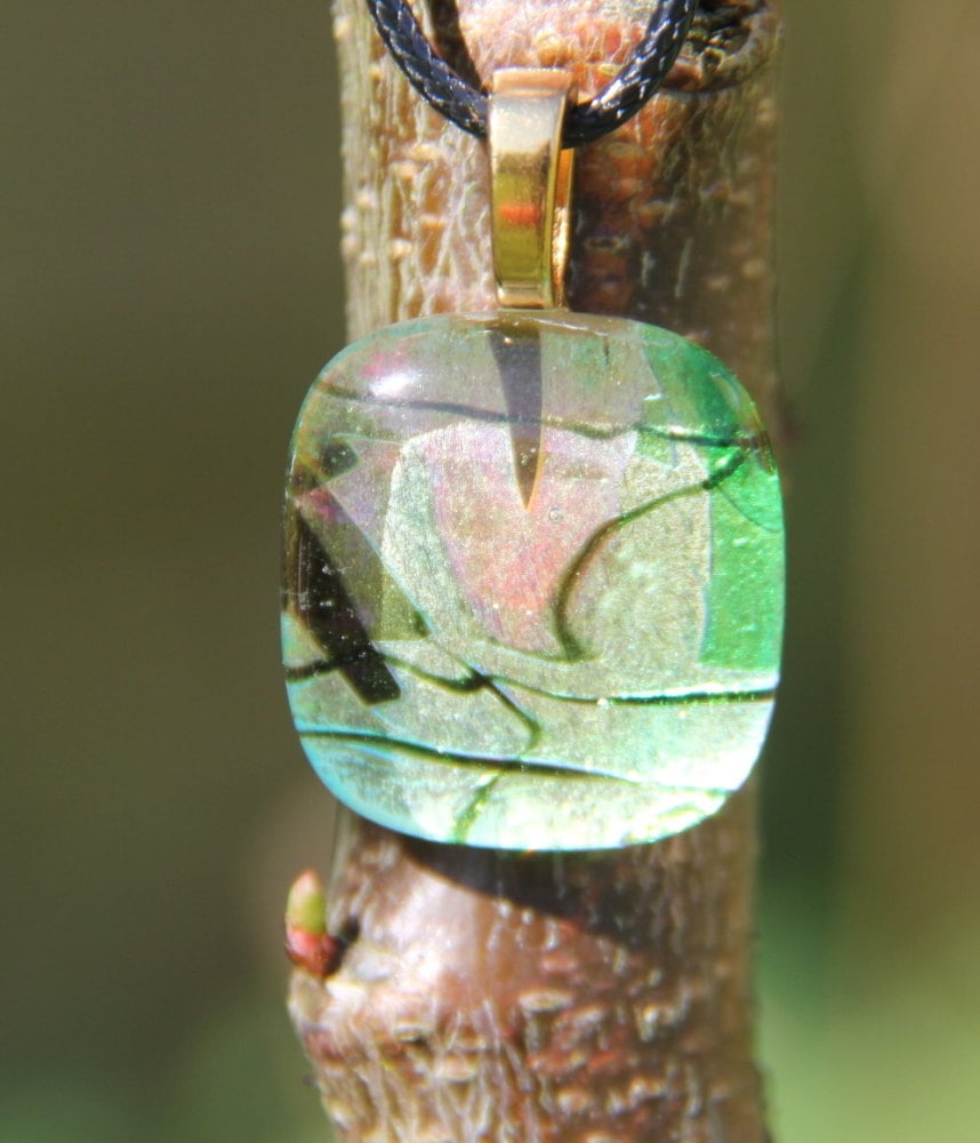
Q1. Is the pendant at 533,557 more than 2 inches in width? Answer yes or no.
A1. no

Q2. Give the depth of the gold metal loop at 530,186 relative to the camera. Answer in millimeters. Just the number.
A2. 82

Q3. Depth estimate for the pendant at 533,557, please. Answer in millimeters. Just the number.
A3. 85

